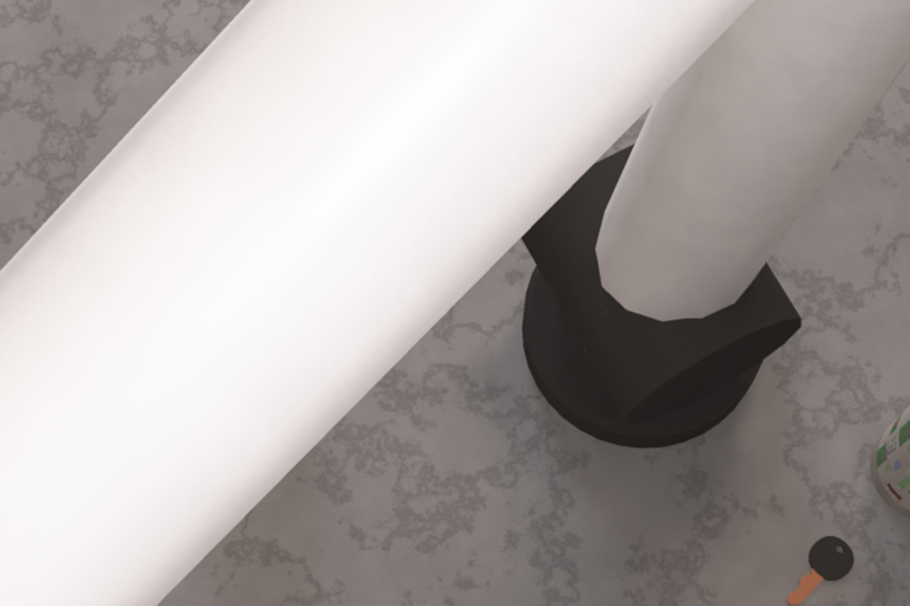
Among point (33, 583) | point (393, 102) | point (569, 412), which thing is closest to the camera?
point (393, 102)

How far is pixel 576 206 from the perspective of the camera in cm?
85.0

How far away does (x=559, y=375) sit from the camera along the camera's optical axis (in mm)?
930

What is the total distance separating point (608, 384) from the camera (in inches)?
33.96

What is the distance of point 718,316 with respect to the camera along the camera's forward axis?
82.4 cm

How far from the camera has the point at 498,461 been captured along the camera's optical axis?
951 mm

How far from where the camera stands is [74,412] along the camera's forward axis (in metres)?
0.35

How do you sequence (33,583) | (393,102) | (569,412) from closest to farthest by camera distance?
(393,102) → (33,583) → (569,412)

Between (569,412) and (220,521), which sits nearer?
(220,521)

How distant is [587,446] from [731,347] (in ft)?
0.49

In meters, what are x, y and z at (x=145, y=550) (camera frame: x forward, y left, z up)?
(0.370, 0.066, -0.053)

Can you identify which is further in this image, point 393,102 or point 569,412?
point 569,412

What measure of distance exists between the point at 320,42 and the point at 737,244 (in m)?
0.42

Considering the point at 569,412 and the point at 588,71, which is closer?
the point at 588,71

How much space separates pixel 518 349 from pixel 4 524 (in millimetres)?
625

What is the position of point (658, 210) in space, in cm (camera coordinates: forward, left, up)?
(74.3, -8.8, 4.0)

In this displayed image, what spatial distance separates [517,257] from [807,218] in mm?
169

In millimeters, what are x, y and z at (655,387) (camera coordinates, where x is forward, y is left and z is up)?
(831, -97, -41)

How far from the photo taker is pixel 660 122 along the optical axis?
0.71 m

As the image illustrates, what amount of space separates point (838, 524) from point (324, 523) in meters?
0.28

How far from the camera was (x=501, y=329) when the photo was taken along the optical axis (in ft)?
3.20

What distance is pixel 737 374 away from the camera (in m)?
0.91

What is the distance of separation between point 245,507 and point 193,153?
82 mm
